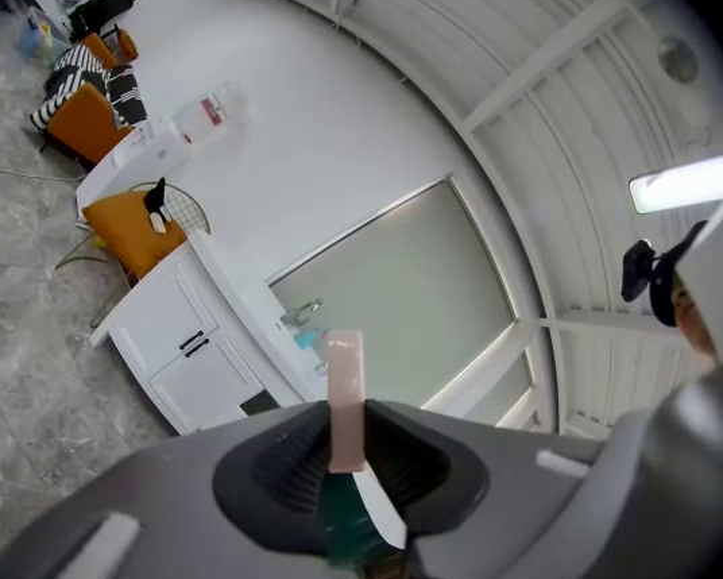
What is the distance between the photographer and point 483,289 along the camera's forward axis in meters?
1.74

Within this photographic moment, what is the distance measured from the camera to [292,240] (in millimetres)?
1147

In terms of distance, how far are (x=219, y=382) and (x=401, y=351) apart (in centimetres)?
122.4

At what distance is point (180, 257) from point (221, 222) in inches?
22.40

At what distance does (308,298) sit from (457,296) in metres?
1.21

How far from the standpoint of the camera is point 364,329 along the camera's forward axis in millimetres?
1414

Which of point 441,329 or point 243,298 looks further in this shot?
point 441,329

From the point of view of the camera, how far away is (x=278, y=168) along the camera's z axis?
3.708 ft

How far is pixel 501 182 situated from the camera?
4.592 feet

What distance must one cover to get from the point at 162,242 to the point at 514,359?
8.820 ft

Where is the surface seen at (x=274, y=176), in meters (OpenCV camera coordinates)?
(-0.526, -0.721, 1.123)

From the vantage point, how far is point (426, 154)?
1435 millimetres

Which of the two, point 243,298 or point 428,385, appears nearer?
point 243,298

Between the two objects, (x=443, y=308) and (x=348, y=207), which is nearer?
(x=348, y=207)

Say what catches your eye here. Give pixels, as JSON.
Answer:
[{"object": "sink", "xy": [283, 328]}, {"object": "dish", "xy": [344, 385]}]

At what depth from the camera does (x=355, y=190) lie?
126.4 centimetres

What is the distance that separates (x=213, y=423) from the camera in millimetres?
592

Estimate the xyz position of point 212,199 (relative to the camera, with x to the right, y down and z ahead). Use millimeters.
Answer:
(-898, -579, 1013)
